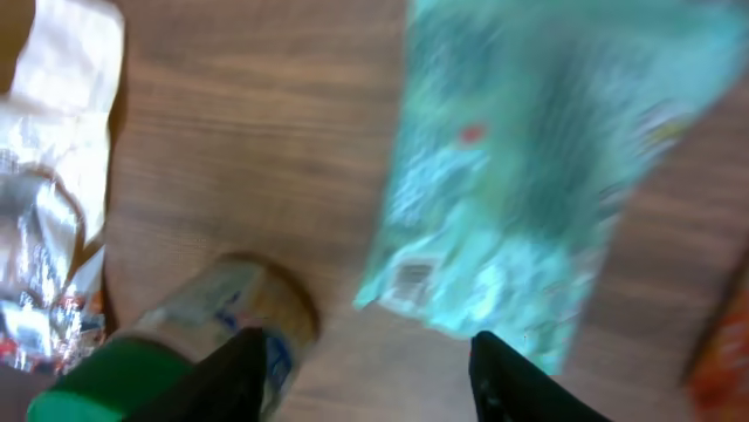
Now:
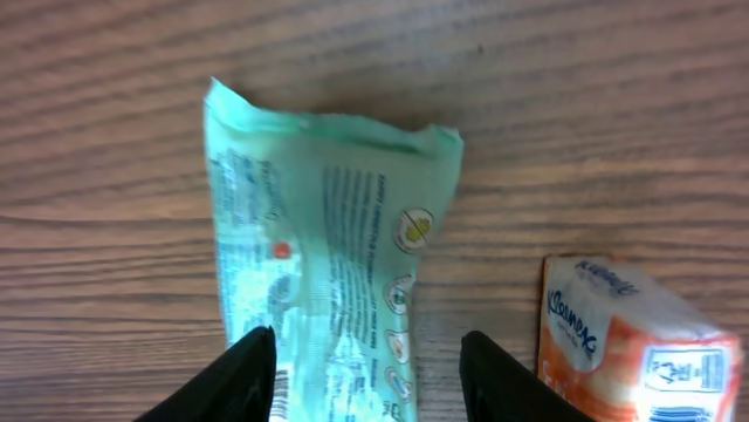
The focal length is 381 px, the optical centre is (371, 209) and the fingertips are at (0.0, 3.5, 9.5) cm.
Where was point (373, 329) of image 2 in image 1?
[553, 240]
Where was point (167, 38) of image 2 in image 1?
out of view
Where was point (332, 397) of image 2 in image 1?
[476, 300]
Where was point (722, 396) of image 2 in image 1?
out of view
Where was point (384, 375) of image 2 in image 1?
[543, 292]
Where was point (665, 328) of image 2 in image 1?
out of view
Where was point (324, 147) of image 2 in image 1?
[570, 18]
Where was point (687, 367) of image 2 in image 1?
out of view
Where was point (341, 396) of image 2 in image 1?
[484, 302]
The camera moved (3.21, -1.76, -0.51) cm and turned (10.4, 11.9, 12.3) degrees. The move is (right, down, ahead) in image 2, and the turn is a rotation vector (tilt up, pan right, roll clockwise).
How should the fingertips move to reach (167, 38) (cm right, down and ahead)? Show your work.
Match in image 1: out of view, so can't triangulate
Depth ≈ 12.6 cm
Right of the camera = (x − centre x) × depth ÷ focal length = (167 − 371) × 12.6 ÷ 381 = -6.7 cm
Down from the camera = (y − centre y) × depth ÷ focal length = (38 − 209) × 12.6 ÷ 381 = -5.7 cm
From the fingertips = (right, down, depth) − fingertips = (-6.7, -5.7, 12.6) − (0.0, 3.5, 9.5) = (-6.7, -9.2, 3.1) cm
Between the fingers? no
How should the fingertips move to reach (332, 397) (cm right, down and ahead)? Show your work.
Match in image 1: (476, 300)
Lens distortion: small
Corrected for the turn = (476, 300) rotated by (-10.4, -11.9, -12.3) degrees = (423, 354)
Shift in x = 423 − 332 = 91 px
Pixels from centre = 423 − 371 = 52 px
Depth = (focal length × move right − pixels from centre × move ahead) ÷ shift = (381 × 3.21 − 52 × (-0.51)) ÷ 91 = (1223.01 − (-26.52)) ÷ 91 = 1249.53 ÷ 91 = 13.7 cm
Right of the camera = (x − centre x) × depth ÷ focal length = (332 − 371) × 13.7 ÷ 381 = -1.4 cm
Down from the camera = (y − centre y) × depth ÷ focal length = (397 − 209) × 13.7 ÷ 381 = 6.8 cm
From the fingertips = (right, down, depth) − fingertips = (-1.4, 6.8, 13.7) − (0.0, 3.5, 9.5) = (-1.4, 3.3, 4.2) cm
Between the fingers? no
